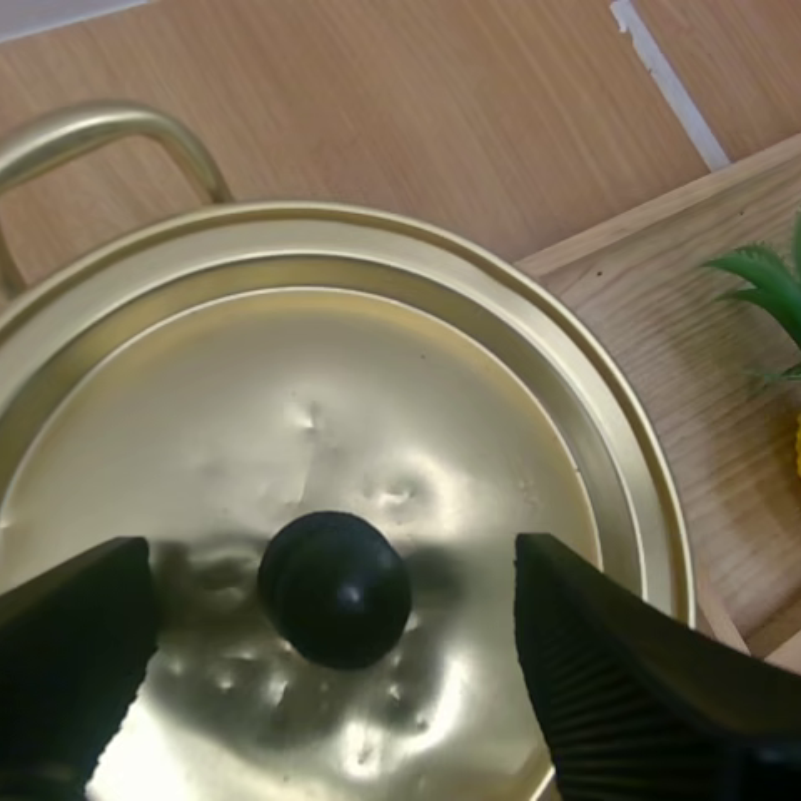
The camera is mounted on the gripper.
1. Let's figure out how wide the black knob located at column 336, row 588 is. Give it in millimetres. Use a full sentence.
The real-world width of the black knob located at column 336, row 588 is close to 29mm.
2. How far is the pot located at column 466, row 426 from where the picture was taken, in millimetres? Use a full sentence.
From the viewpoint of this photo, the pot located at column 466, row 426 is 152mm away.
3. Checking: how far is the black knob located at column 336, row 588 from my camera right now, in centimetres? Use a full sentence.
Looking through the camera, the black knob located at column 336, row 588 is about 10.8cm away.
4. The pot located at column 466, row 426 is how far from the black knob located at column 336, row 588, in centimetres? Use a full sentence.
In the real scene, the black knob located at column 336, row 588 and the pot located at column 466, row 426 are separated by 5.7cm, point to point.
